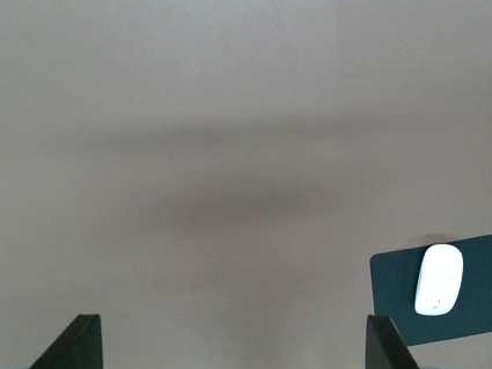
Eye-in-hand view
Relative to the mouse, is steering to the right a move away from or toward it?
Toward.

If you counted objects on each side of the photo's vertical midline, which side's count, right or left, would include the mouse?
Right.

